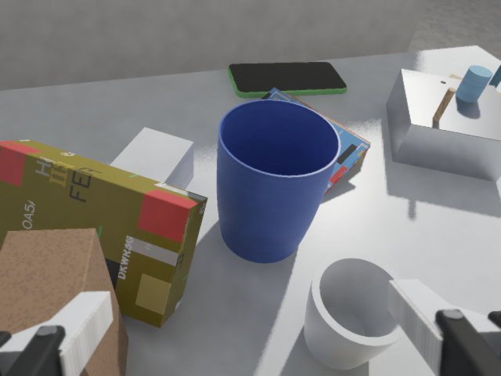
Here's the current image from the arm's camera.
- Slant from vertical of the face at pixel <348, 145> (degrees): 71 degrees
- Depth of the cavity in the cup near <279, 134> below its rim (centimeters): 9.7 cm
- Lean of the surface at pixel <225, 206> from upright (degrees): 3 degrees
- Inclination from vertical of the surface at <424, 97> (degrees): 90 degrees
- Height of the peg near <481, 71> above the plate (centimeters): 3.2 cm
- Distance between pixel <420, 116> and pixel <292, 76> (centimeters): 18.2 cm
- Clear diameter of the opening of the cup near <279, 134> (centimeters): 8.1 cm
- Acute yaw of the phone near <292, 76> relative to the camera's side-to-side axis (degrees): 13 degrees
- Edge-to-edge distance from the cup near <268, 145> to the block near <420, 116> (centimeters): 14.0 cm
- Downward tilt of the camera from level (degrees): 46 degrees
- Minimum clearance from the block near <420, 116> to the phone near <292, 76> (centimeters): 5.4 cm
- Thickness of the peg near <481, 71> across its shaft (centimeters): 2.5 cm
